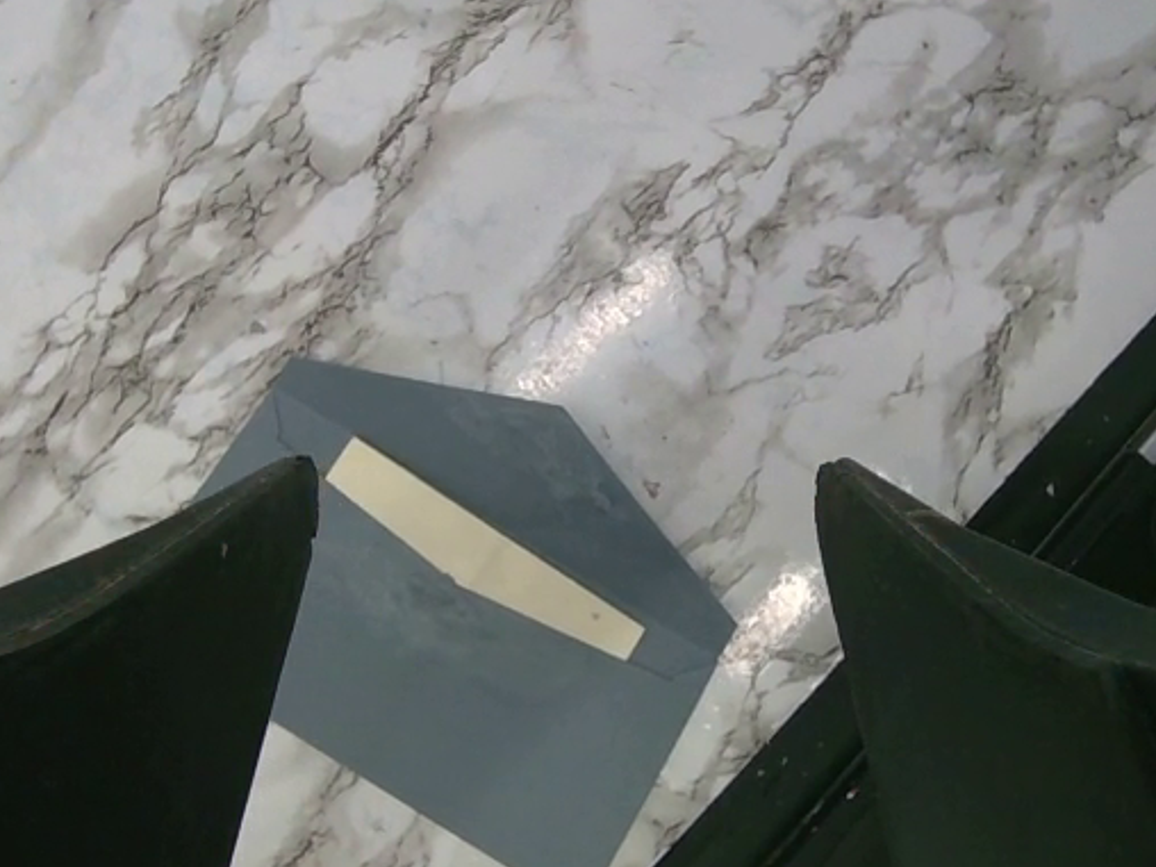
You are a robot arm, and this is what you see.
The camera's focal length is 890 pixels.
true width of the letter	0.026 m
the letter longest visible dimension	0.145 m
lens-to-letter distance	0.368 m
